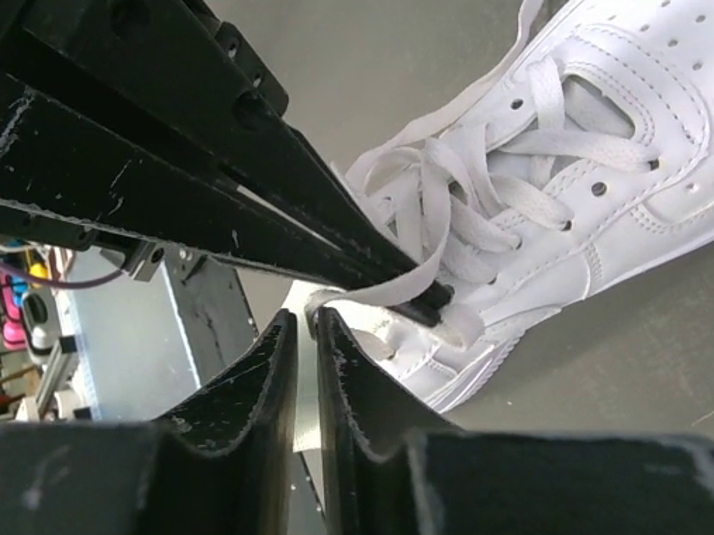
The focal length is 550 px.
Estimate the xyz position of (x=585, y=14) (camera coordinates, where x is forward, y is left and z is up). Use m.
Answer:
(0.170, -0.070, 0.078)

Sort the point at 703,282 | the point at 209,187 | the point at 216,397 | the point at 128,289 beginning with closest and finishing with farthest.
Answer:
the point at 216,397 → the point at 209,187 → the point at 703,282 → the point at 128,289

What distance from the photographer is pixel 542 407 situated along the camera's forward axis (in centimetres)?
25.8

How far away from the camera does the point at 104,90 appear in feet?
0.34

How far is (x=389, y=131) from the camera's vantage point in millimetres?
312

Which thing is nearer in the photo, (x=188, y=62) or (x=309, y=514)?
(x=188, y=62)

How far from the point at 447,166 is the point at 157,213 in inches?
3.50

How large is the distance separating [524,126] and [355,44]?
189mm

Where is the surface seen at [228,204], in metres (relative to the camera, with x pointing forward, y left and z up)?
(0.123, 0.029, 0.014)

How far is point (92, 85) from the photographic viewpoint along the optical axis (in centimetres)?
10.1

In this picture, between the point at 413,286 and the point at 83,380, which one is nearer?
the point at 413,286

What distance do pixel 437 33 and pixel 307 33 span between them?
0.11 metres

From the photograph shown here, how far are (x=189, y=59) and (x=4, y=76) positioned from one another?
33mm

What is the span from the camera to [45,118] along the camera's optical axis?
3.57 inches

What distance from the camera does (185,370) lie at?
1.786ft

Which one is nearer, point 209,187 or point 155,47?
point 155,47

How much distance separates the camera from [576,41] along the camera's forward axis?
165 mm

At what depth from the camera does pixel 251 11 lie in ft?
1.33

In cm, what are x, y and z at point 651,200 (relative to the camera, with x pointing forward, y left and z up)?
(15.4, -8.0, 1.8)

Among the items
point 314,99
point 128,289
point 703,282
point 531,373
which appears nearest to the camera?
point 703,282

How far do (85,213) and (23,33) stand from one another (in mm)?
34

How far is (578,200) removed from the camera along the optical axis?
0.509ft
